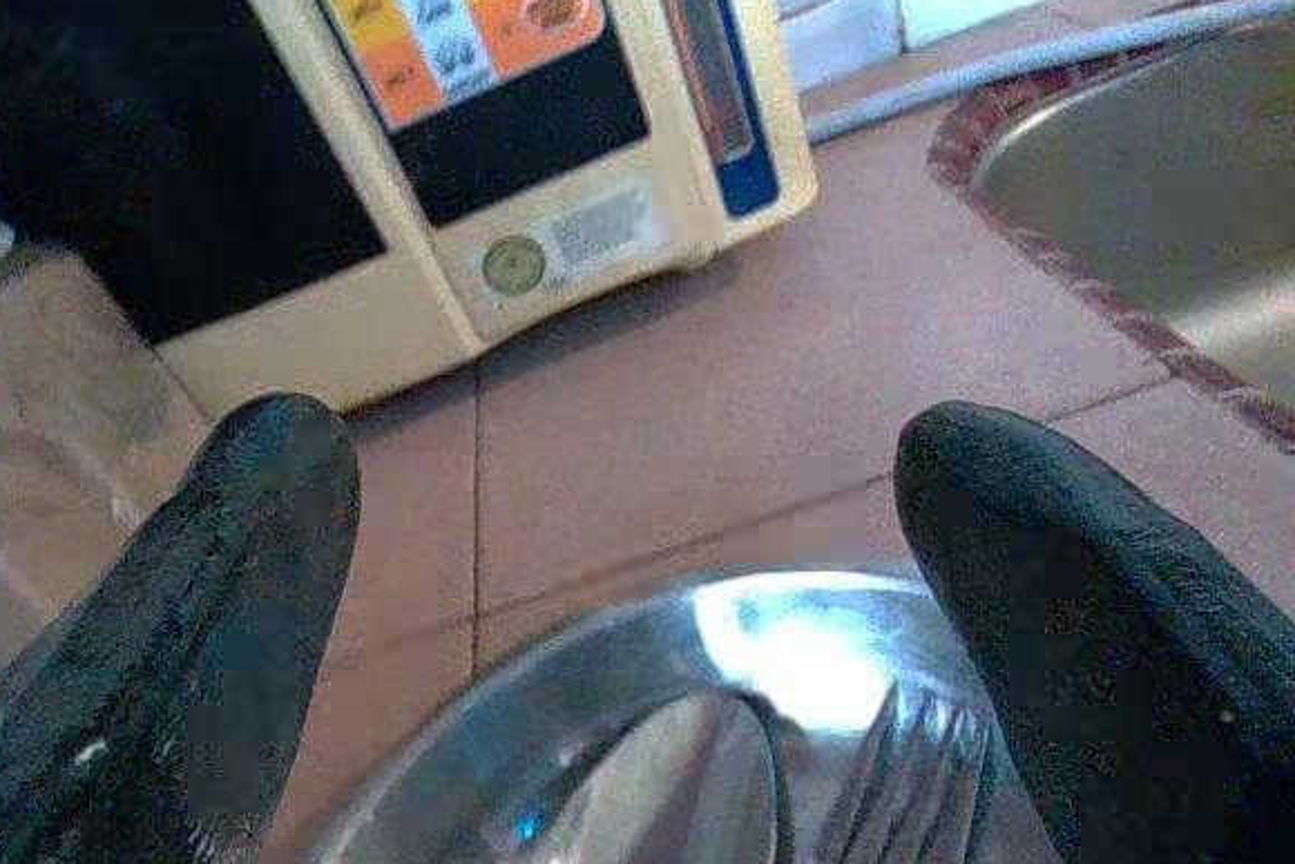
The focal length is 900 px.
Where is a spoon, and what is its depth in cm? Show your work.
Position in the image: (657, 856)
Endpoints: (552, 824), (775, 824)
Size in the image = 775 - 552 = 223 px
Real size ≈ 4.0 cm
Distance = focal length * real size / size in the image = 900 * 4.0 / 223 = 16.1 cm
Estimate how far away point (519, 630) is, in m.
0.22
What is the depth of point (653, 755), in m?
0.17
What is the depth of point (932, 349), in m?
0.25
